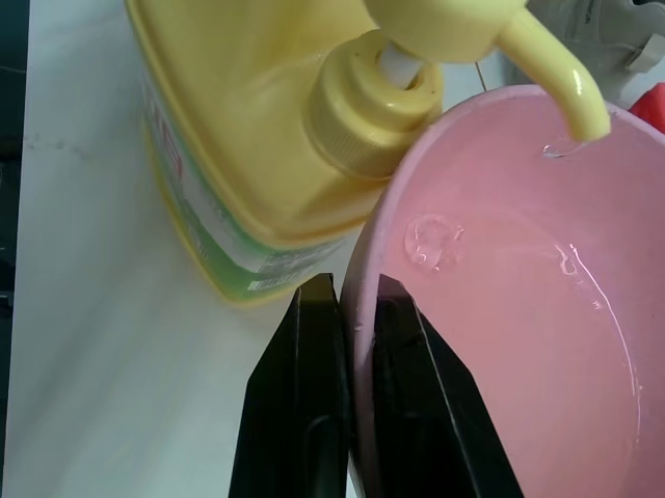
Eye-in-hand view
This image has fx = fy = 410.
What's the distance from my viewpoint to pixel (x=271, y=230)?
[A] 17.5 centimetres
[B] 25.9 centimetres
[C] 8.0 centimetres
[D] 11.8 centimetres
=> [D]
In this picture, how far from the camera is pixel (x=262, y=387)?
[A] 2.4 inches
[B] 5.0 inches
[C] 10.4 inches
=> [A]
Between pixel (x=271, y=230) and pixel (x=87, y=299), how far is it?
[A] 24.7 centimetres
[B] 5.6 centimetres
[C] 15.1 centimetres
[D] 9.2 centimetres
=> [C]
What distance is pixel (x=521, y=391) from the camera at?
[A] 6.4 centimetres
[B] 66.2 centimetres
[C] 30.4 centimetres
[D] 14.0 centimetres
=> [D]
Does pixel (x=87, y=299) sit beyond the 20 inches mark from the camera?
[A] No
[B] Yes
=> [A]
